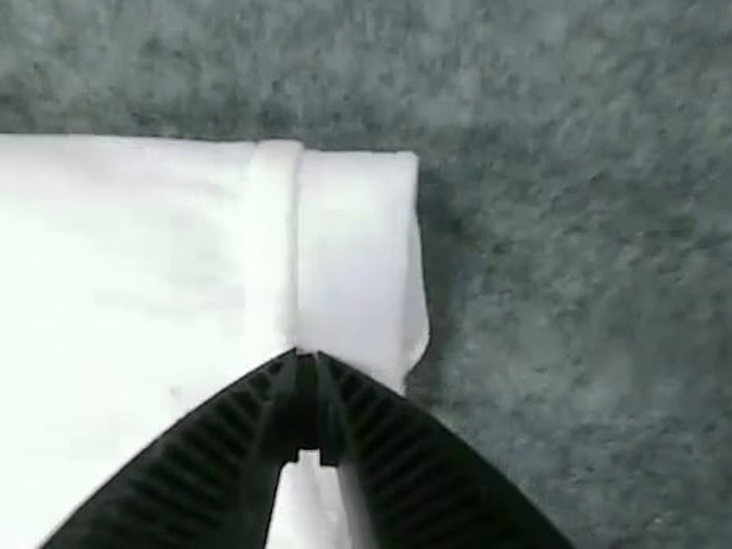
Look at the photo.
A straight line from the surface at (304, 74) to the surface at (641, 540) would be 13cm long.
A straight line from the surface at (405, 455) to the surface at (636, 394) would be 7cm long.
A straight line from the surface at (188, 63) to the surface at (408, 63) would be 4cm long.
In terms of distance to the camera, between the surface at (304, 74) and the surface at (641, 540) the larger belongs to the surface at (641, 540).
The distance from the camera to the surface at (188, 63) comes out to 14cm.
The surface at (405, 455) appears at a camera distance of 11cm.
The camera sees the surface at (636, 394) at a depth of 16cm.
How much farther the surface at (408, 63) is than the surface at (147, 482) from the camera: 4cm.
